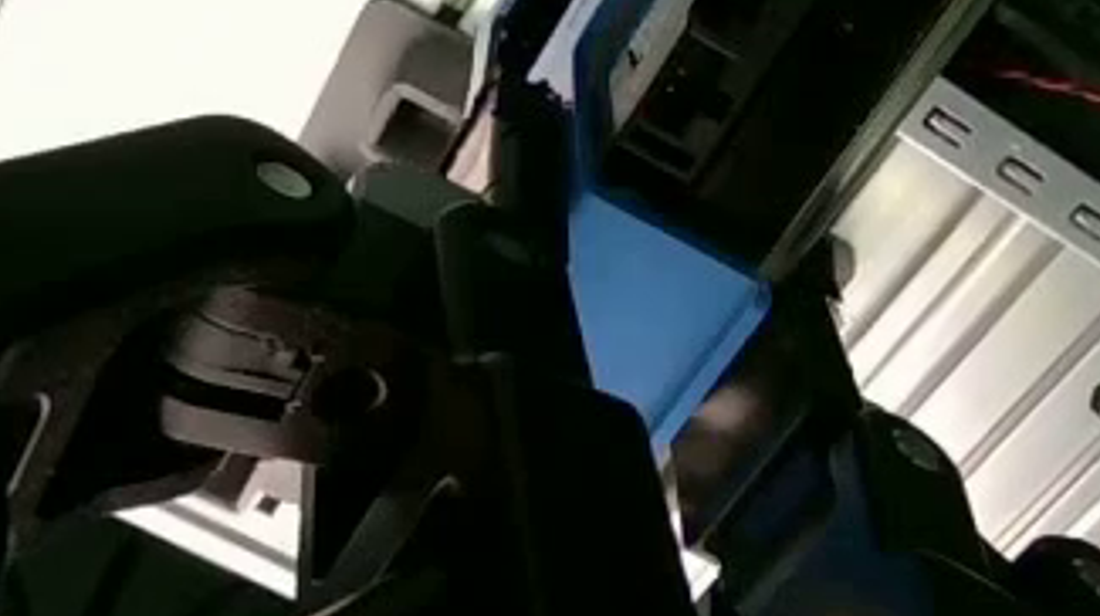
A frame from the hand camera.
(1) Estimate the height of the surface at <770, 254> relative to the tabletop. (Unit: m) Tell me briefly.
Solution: Its height is 0.338 m.
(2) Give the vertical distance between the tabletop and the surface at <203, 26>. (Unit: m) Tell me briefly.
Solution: It's 0.000 m up.
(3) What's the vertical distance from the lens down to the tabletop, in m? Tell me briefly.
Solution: The camera is at 0.461 m.
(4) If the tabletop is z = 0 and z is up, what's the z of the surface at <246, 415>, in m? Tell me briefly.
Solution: Its height is 0.371 m.
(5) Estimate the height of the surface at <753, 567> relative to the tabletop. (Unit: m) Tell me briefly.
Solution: It's 0.363 m up.
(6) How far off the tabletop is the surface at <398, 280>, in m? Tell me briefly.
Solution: Its height is 0.363 m.
